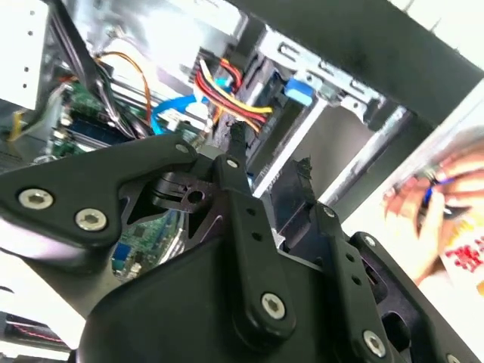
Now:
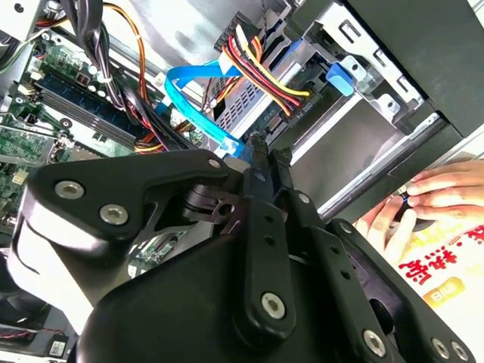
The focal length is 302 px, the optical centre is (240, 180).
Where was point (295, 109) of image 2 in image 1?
[262, 124]
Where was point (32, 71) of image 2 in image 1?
[63, 118]
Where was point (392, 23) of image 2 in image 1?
[326, 38]
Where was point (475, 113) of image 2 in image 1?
[441, 101]
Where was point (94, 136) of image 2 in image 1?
hidden
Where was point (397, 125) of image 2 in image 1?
[367, 123]
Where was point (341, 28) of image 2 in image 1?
[280, 50]
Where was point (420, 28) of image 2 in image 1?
[354, 36]
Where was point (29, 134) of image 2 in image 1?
hidden
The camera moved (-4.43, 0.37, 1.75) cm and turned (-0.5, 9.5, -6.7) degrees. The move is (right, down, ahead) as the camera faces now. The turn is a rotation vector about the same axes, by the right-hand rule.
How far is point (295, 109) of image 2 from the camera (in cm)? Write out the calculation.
In image 1: (262, 124)
Lens distortion: small
Corrected for the turn = (262, 124) rotated by (0.5, -9.5, 6.7) degrees = (218, 121)
Shift in x = 218 - 295 = -77 px
Pixels from centre = 218 - 240 = -22 px
Depth = (focal length × move right - pixels from centre × move ahead) / shift = (302 × (-4.43) - (-22) × 1.75) / (-77) = (-1337.86 - (-38.5)) / (-77) = -1299.36 / (-77) = 16.9 cm
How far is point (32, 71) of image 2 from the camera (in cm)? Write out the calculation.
In image 1: (63, 118)
Lens distortion: small
Corrected for the turn = (63, 118) rotated by (0.5, -9.5, 6.7) degrees = (-2, 82)
Shift in x = -2 - 32 = -34 px
Pixels from centre = -2 - 240 = -242 px
Depth = (focal length × move right - pixels from centre × move ahead) / shift = (302 × (-4.43) - (-242) × 1.75) / (-34) = (-1337.86 - (-423.5)) / (-34) = -914.36 / (-34) = 26.9 cm
